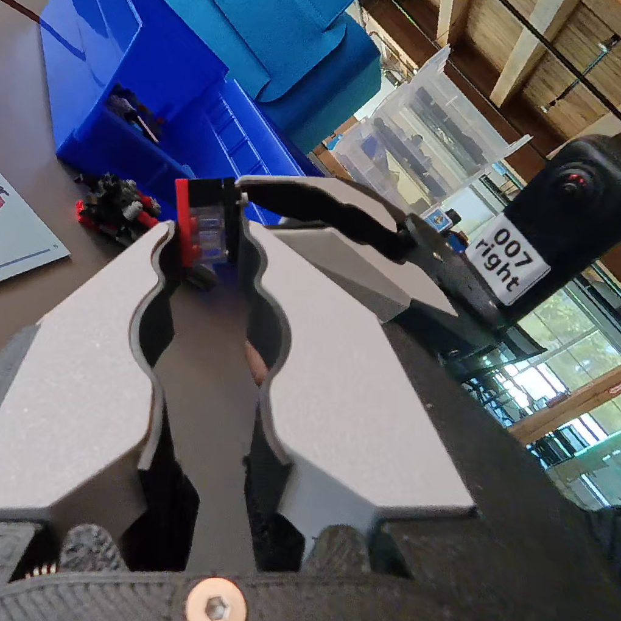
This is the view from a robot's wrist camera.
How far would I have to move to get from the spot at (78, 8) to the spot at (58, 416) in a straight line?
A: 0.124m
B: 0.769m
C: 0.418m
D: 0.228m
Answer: C: 0.418m
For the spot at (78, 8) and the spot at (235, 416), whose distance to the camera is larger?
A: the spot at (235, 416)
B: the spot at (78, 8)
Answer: B: the spot at (78, 8)
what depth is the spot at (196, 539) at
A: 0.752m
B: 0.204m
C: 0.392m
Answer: B: 0.204m
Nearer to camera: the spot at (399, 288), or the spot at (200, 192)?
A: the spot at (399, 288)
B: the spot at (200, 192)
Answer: B: the spot at (200, 192)
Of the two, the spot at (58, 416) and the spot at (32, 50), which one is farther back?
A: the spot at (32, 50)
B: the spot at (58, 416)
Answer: A: the spot at (32, 50)
